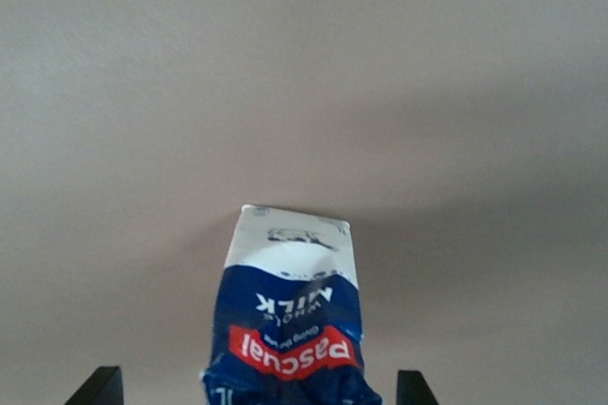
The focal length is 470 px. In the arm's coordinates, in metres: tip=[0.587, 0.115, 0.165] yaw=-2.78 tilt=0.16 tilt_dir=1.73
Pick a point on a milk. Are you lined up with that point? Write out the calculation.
Milk: at (292, 307)
Spot straight below the gripper: (264, 381)
Gap right in the picture ≈ 0.008 m
Gap up in the picture ≈ 0.010 m
Picture right, in the arm's axes = (cos(yaw), sin(yaw)) = (cos(-2.78), sin(-2.78)) = (-0.935, -0.354)
Picture up, in the arm's axes = (-sin(yaw), cos(yaw)) = (0.354, -0.935)
Move = gap right * picture right + gap up * picture up = 0.008 * (-0.935, -0.354) + 0.010 * (0.354, -0.935) = (-0.004, -0.012) m
Target = tip + move = (0.587, 0.115) + (-0.004, -0.012) = (0.583, 0.103) m
Distance to move = sqrt((-0.004)^2 + (-0.012)^2) = 0.013 m
Lined up (within 0.02 m)? 0.013 < 0.02, so yes
